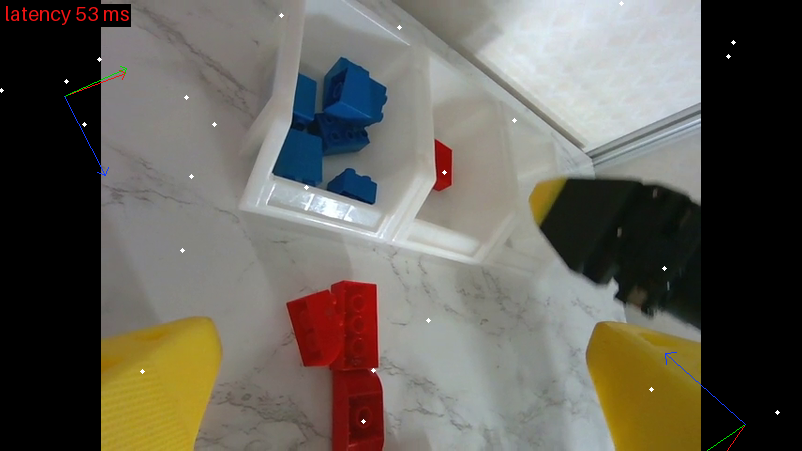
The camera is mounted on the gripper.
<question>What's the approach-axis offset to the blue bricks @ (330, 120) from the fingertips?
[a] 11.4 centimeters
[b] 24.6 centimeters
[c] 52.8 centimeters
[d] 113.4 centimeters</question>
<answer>b</answer>
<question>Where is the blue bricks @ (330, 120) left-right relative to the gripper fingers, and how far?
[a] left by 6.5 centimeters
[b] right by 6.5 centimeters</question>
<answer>a</answer>
